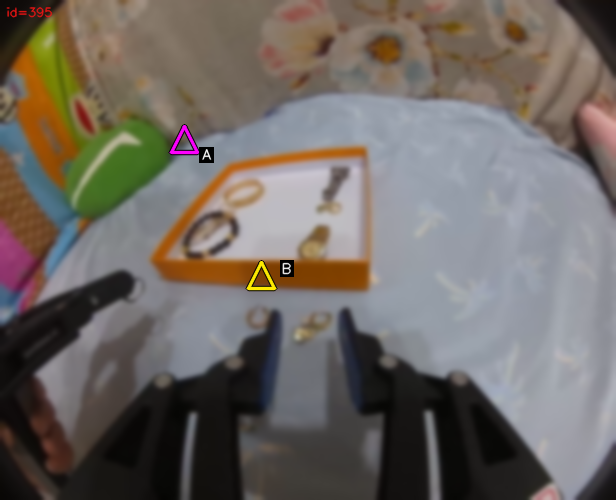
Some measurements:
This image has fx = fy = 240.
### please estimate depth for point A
552 millimetres

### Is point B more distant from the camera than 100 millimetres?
Yes

